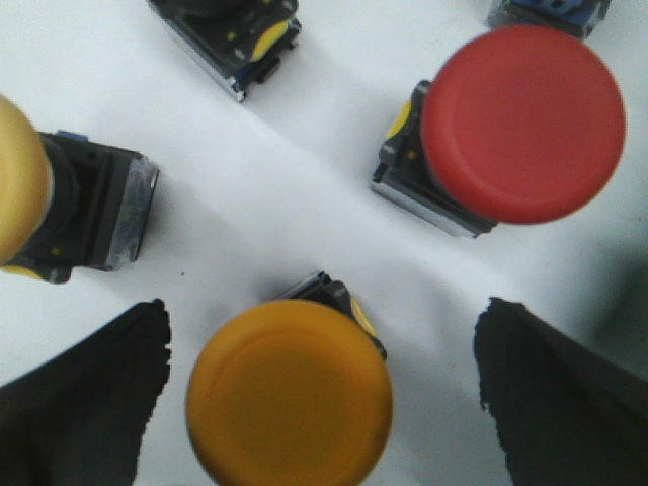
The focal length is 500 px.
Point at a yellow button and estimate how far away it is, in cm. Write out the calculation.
Location: (289, 395)
Endpoints: (187, 392), (391, 392)
Span in the image = 391 − 187 = 204 px
Real span ≈ 3.8 cm
Distance from the camera = focal length × real span ÷ span in the image = 500 × 3.8 ÷ 204 = 9.3 cm
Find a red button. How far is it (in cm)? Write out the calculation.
Location: (522, 124)
Endpoints: (421, 124), (624, 124)
Span in the image = 624 − 421 = 203 px
Real span ≈ 3.8 cm
Distance from the camera = focal length × real span ÷ span in the image = 500 × 3.8 ÷ 203 = 9.4 cm
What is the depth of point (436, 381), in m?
0.166
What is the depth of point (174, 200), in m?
0.168
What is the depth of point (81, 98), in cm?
16.9
